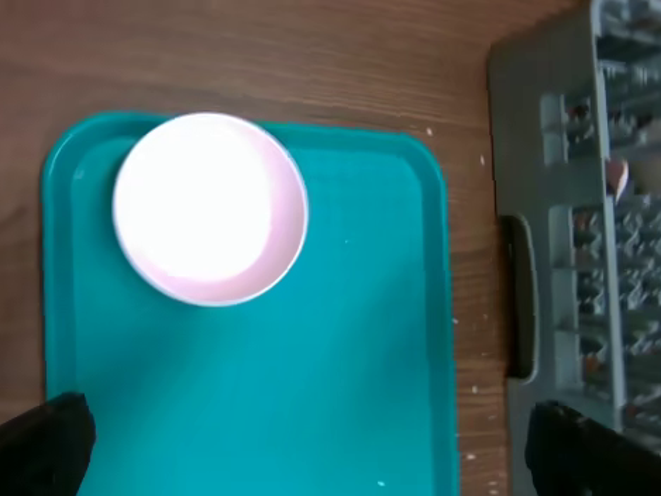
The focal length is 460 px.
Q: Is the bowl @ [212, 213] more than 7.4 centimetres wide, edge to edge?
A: yes
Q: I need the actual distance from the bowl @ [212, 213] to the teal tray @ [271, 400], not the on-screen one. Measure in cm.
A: 14.5 centimetres
